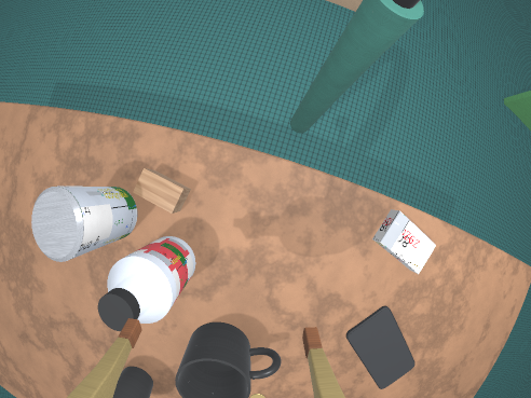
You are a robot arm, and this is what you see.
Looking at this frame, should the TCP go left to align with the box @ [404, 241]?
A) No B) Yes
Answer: A)
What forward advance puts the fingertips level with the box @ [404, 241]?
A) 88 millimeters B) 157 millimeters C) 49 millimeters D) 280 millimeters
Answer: B)
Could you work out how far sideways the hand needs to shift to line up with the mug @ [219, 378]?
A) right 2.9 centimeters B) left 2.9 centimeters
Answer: B)
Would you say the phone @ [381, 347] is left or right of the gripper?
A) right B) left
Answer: A)
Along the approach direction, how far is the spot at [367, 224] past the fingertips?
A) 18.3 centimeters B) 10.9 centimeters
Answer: A)
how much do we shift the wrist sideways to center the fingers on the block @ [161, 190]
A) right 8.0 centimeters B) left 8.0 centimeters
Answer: B)
